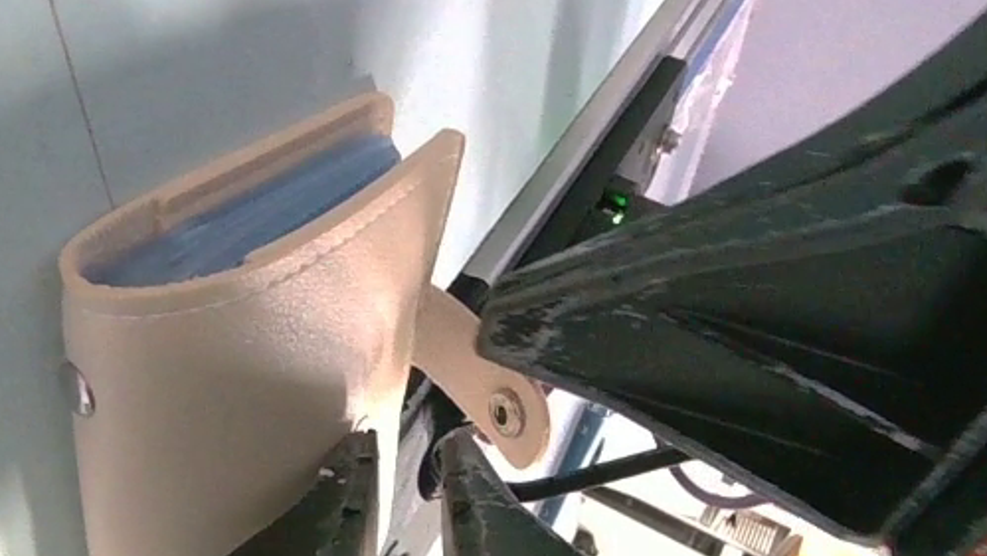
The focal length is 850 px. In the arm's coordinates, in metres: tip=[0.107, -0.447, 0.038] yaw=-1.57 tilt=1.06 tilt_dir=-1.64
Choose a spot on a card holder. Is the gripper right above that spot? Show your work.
Card holder: pixel (226, 370)
Where the gripper would land: (272, 383)
Error right in the picture ~ -0.023 m
Error up in the picture ~ 0.046 m
Picture right, in the arm's axes = (cos(yaw), sin(yaw)) = (cos(-1.57), sin(-1.57)) = (0.001, -1.000)
Picture up, in the arm's axes = (-sin(yaw), cos(yaw)) = (1.000, 0.001)
Move = error right * picture right + error up * picture up = -0.023 * (0.001, -1.000) + 0.046 * (1.000, 0.001) = (0.046, 0.023) m
Goal = tip + move = (0.107, -0.447) + (0.046, 0.023) = (0.153, -0.424) m
Distance to move = sqrt(0.046**2 + 0.023**2) = 0.051 m
Lined up (within 0.02 m)? 0.051 >= 0.02, so no
